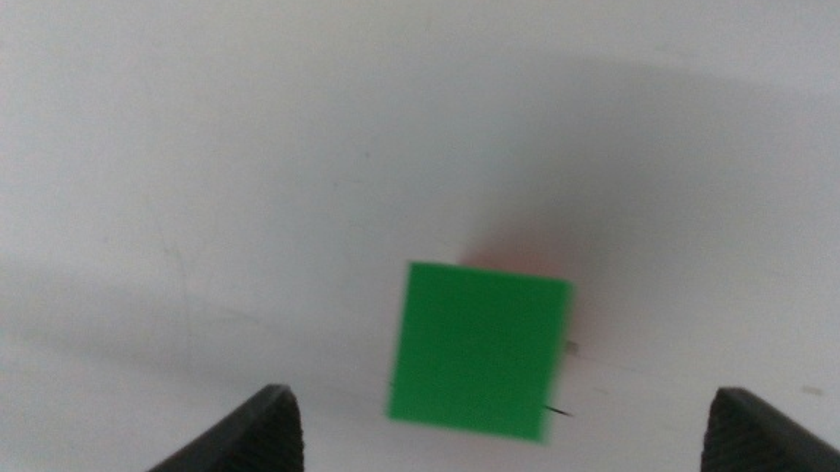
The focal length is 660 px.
the green cube @ (x=479, y=347), width
Report lengths in mm.
=> 51 millimeters
